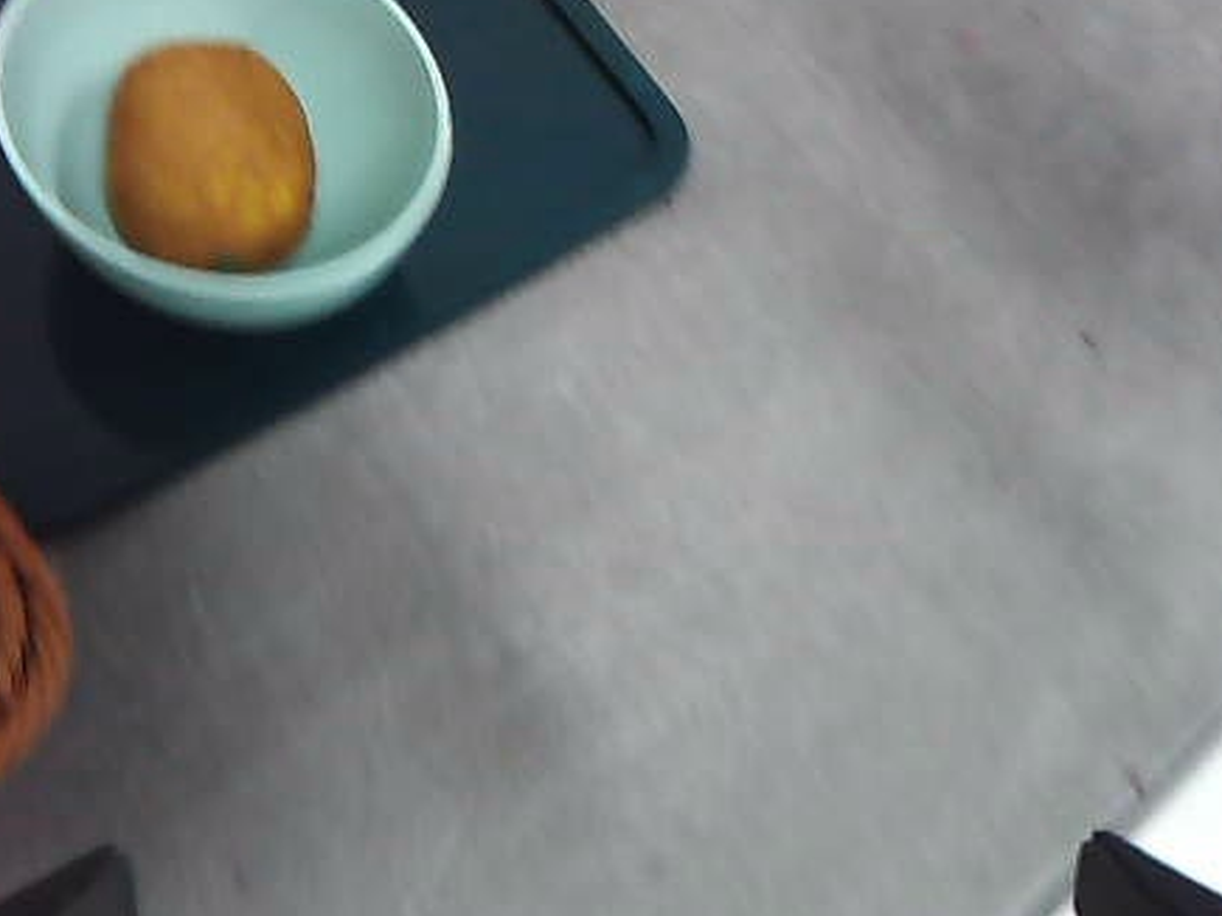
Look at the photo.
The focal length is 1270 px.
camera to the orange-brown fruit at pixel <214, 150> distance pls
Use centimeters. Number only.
35.5
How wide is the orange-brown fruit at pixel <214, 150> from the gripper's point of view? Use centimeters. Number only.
5.7
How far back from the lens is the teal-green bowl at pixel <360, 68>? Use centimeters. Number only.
39.2
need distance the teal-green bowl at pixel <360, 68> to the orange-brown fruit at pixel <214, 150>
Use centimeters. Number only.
6.2
